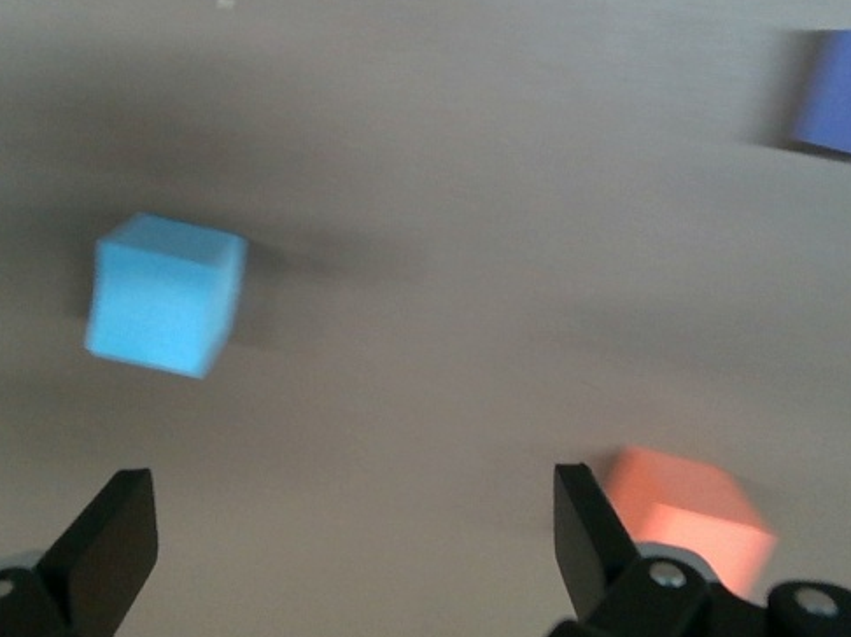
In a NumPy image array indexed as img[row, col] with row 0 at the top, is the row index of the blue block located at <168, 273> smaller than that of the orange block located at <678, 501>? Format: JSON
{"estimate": "yes"}

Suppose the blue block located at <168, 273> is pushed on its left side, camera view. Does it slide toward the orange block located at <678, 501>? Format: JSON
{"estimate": "yes"}

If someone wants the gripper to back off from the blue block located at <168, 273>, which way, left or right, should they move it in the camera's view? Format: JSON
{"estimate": "right"}

